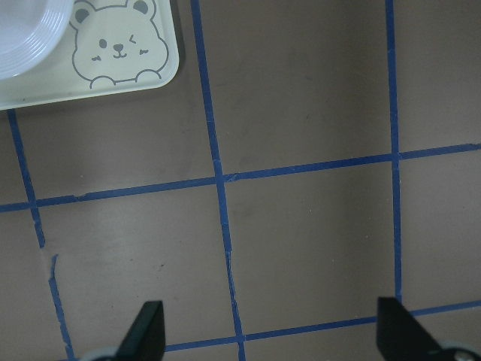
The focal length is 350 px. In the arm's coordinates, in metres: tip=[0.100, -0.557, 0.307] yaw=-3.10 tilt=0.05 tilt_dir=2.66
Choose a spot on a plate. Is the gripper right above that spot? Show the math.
Plate: at (32, 25)
Where the gripper would land: (240, 192)
Error right in the image ≈ -0.235 m
Error up in the image ≈ 0.207 m
Image right, in the arm's axes = (cos(yaw), sin(yaw)) = (cos(-3.10), sin(-3.10)) = (-0.999, -0.042)
Image up, in the arm's axes = (-sin(yaw), cos(yaw)) = (0.042, -0.999)
Move = error right × image right + error up × image up = -0.235 × (-0.999, -0.042) + 0.207 × (0.042, -0.999) = (0.243, -0.197) m
Goal = tip + move = (0.100, -0.557) + (0.243, -0.197) = (0.343, -0.754) m
Length of the move = √(0.243² + (-0.197)²) = 0.313 m
Lined up (within 0.02 m)? 0.313 ≥ 0.02, so no
